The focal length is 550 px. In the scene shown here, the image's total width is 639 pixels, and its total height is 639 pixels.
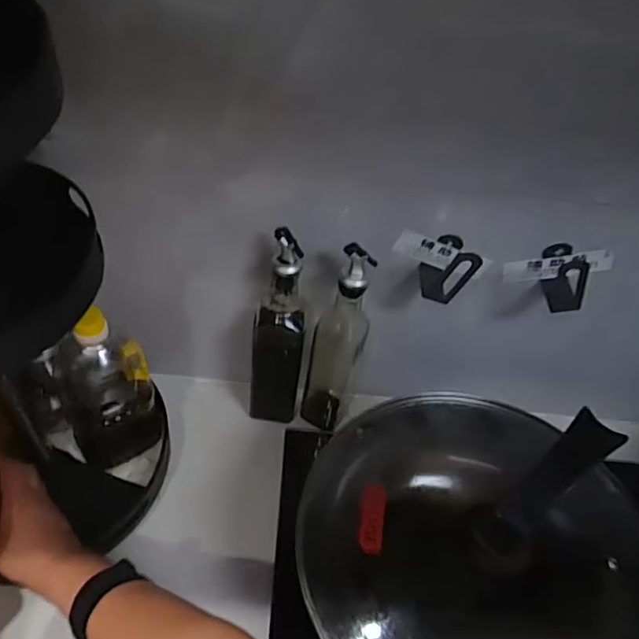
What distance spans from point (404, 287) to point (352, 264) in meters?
0.092

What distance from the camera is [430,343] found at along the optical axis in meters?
0.757

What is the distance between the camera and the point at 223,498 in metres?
0.661

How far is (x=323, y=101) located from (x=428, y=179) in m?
0.202

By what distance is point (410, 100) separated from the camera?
61.1 centimetres

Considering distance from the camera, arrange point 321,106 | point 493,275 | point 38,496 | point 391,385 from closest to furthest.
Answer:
point 38,496
point 493,275
point 321,106
point 391,385

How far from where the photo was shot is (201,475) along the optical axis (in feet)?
2.230

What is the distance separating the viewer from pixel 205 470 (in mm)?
684

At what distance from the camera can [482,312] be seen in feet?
2.265

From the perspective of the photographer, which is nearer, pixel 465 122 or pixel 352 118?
pixel 465 122

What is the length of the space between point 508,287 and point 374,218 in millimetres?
166

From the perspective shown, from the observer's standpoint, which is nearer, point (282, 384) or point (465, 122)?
point (465, 122)

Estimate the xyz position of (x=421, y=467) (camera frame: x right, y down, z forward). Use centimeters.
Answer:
(11.5, 16.9, 62.9)

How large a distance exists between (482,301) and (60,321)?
465mm

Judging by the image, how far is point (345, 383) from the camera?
73.1 cm

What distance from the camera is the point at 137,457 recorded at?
0.657m

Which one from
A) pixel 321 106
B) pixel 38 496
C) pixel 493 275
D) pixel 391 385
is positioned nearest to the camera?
pixel 38 496

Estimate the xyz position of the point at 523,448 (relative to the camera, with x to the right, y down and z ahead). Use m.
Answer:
(0.214, 0.136, 0.592)

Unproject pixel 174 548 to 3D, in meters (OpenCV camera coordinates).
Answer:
(-0.172, 0.272, 0.634)

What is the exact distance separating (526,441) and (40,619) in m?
0.537

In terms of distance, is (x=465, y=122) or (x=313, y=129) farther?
(x=313, y=129)

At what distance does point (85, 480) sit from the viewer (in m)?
0.642

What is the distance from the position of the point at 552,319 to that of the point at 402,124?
280 mm
